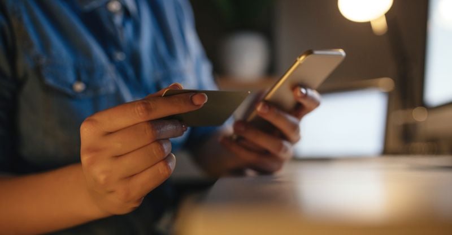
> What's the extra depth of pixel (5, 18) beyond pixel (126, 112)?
approx. 14.3 cm
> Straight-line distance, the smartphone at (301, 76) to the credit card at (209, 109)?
approx. 11.3 cm
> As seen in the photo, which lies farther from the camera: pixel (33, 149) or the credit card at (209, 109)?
pixel (33, 149)
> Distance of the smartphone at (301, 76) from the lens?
approx. 49.6 cm
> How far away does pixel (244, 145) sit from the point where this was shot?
approx. 59.3 cm
